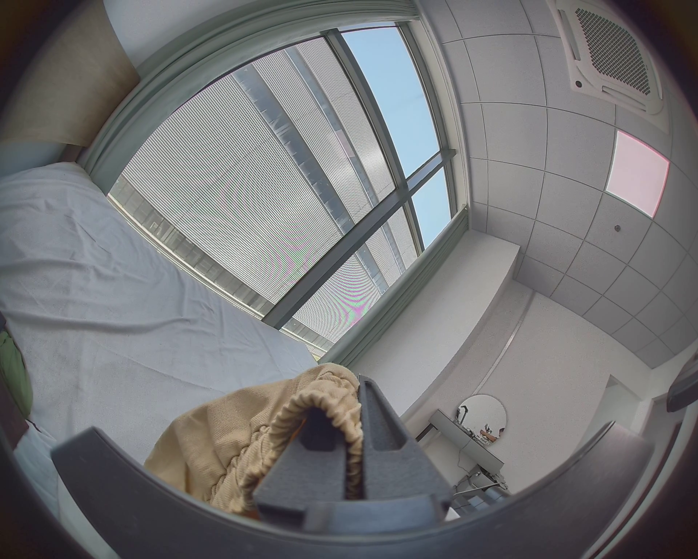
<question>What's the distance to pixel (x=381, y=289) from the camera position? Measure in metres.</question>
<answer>2.042 metres or so.</answer>
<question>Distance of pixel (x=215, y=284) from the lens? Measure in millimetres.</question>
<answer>Roughly 1054 millimetres from the viewpoint.</answer>
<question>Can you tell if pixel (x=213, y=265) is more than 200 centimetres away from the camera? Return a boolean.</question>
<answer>False</answer>
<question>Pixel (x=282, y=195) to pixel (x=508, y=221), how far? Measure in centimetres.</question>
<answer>Looks like 255.7 centimetres.</answer>
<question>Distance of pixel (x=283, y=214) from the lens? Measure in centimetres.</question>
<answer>Maybe 116.6 centimetres.</answer>
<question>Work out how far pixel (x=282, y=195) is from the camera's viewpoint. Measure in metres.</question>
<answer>I'd estimate 1.108 metres.</answer>
